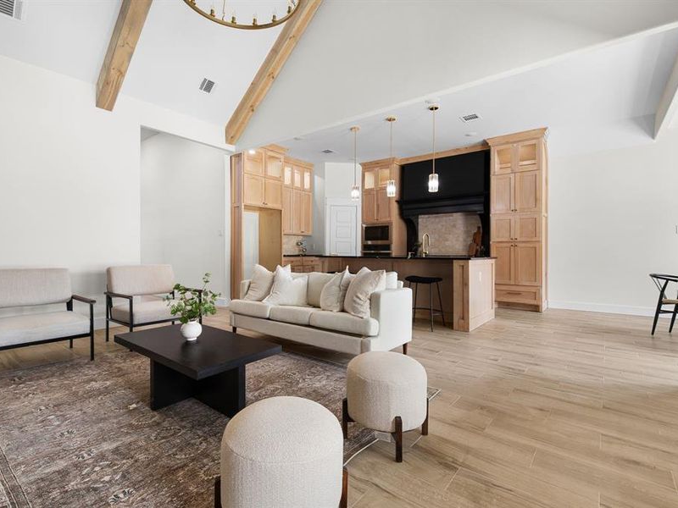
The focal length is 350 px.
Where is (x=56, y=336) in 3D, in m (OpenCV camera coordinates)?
(-2.50, 0.73, 2.97)

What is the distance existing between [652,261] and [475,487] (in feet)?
19.9

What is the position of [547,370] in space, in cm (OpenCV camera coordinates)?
(187, 105, 324)

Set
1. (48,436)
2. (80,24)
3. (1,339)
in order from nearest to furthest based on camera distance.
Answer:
(48,436), (1,339), (80,24)

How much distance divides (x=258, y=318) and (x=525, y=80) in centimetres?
426

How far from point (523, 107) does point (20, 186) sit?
6.47 m

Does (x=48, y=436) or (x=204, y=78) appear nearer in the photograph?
(x=48, y=436)

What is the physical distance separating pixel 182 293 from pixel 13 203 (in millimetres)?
2947

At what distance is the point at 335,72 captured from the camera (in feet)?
15.0

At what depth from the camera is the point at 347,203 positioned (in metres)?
8.29

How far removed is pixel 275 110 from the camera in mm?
5363

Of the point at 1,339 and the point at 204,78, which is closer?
the point at 1,339

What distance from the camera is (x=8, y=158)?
3.71 meters

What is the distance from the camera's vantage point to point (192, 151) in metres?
7.13

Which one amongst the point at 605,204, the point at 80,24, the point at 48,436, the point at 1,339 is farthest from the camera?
the point at 605,204

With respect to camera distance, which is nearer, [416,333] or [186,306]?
[186,306]

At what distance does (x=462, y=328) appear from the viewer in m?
4.69

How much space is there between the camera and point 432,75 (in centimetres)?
374

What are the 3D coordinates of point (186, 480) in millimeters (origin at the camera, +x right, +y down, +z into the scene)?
(-717, 1060, 1601)

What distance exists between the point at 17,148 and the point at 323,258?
444cm

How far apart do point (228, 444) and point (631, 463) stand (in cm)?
203

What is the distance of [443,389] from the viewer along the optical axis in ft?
9.04

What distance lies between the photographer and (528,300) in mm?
6158
